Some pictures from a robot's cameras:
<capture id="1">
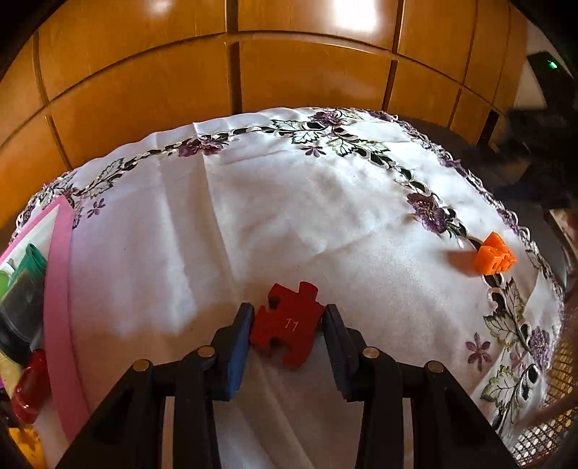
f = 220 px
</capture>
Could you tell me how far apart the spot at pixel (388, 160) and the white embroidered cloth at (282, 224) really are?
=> 18.8 cm.
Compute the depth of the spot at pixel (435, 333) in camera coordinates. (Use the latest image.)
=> 11.6 cm.
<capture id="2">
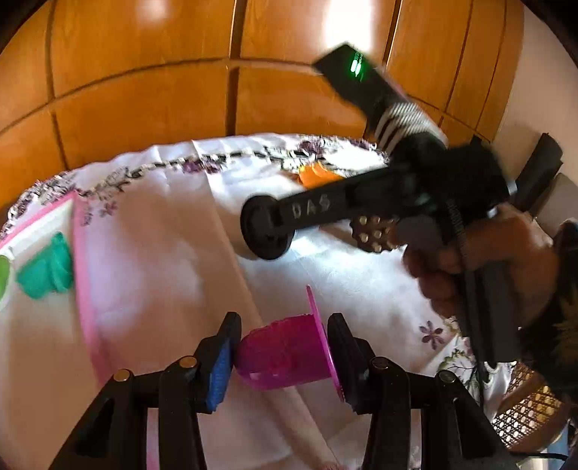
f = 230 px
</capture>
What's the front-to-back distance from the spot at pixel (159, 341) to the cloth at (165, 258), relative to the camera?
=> 5.4 cm.
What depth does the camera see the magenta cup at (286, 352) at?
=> 8.5 cm.
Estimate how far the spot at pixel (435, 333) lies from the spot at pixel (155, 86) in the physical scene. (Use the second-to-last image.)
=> 49.9 cm.
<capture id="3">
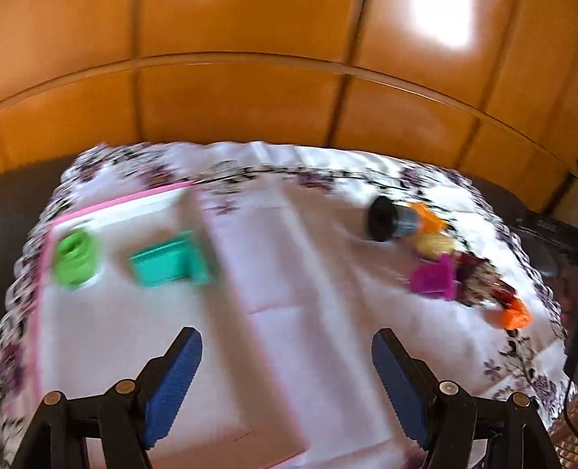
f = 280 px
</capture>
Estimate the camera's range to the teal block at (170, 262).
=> 22.1 cm.
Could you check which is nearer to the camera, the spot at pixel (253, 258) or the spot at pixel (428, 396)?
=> The spot at pixel (428, 396).
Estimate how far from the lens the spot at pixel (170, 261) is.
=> 22.1 cm.
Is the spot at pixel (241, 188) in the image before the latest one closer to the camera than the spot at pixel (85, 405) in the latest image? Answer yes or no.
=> No.
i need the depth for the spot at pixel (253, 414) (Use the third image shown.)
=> 16.8 cm.
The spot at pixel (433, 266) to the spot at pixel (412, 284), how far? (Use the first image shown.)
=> 3.1 cm.
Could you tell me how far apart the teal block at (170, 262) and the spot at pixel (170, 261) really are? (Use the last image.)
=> 0.1 cm.
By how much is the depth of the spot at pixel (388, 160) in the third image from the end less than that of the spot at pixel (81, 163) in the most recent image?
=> 11.7 cm.
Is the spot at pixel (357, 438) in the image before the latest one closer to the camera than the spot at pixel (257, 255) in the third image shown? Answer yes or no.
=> Yes.
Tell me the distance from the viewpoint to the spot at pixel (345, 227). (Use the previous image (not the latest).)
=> 26.0 cm.
